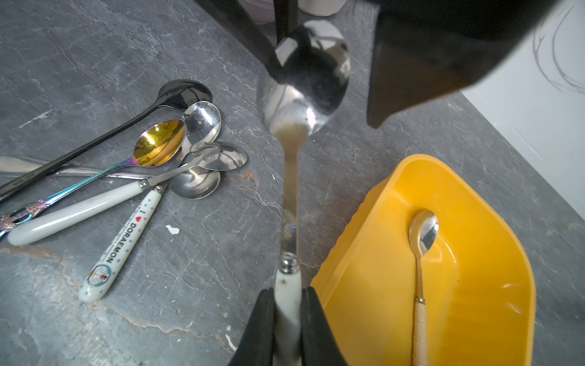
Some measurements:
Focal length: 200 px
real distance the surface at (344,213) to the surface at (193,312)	0.169 m
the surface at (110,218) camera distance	0.168 m
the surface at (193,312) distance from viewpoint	0.163 m
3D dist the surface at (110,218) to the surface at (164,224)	0.040 m
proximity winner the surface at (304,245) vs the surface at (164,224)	the surface at (164,224)
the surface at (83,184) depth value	0.168 m
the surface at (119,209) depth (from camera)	0.172 m
